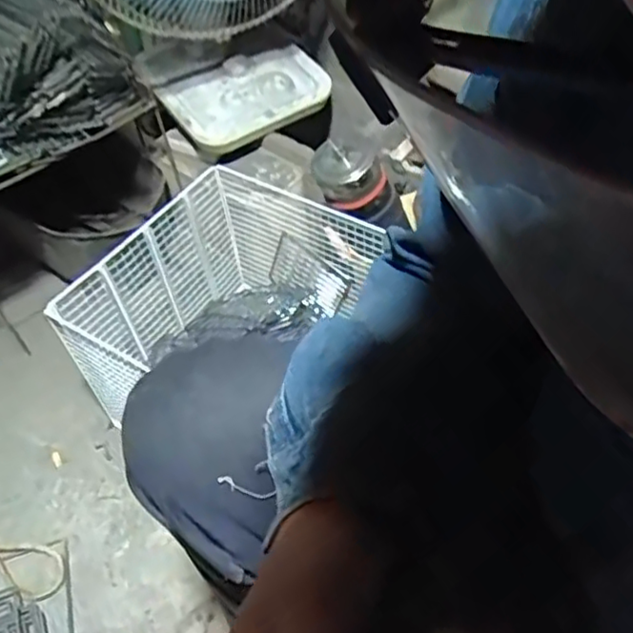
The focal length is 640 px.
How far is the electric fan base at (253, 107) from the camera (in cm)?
102.7
